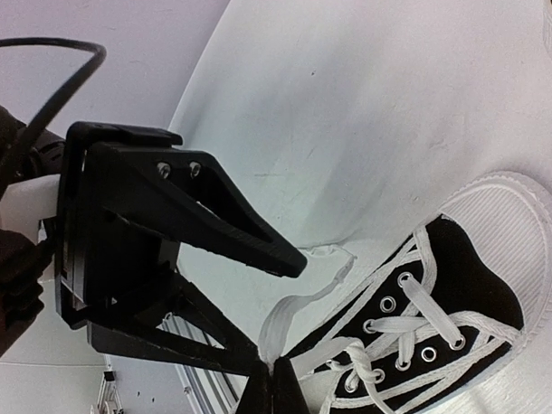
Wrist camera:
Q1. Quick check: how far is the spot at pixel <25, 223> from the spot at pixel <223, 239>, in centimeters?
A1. 9.7 centimeters

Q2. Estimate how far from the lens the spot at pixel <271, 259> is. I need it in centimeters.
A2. 10.3 centimeters

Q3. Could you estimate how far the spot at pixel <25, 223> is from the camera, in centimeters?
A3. 11.0 centimeters

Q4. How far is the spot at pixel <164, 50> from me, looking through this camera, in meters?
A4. 0.515 meters

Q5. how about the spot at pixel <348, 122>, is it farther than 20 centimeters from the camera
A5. Yes

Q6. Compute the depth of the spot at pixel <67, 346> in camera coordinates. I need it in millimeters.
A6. 1312 millimeters

